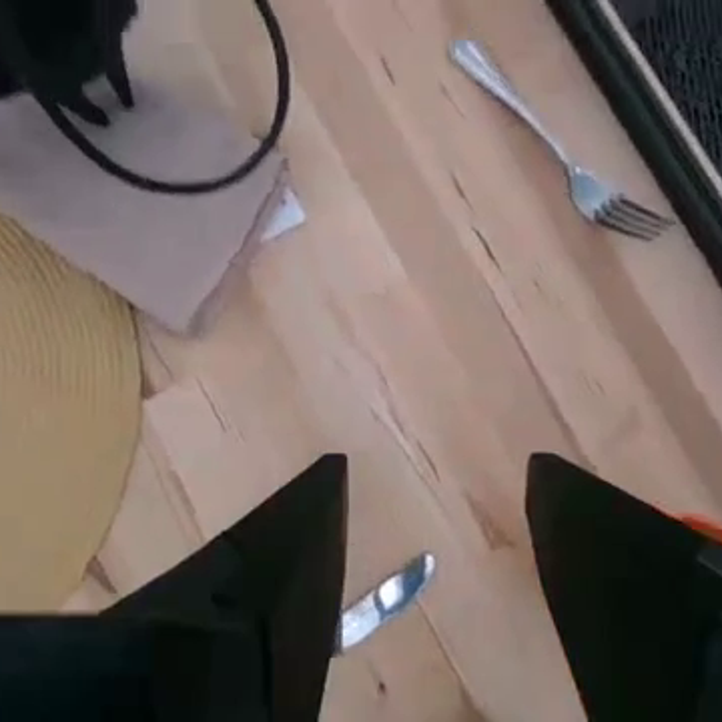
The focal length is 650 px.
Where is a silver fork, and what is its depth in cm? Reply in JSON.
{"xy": [604, 207], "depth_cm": 42.5}
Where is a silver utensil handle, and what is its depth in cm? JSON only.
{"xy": [472, 57], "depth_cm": 43.6}
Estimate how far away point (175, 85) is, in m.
0.41
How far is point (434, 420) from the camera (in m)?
0.39
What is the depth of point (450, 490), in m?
0.38
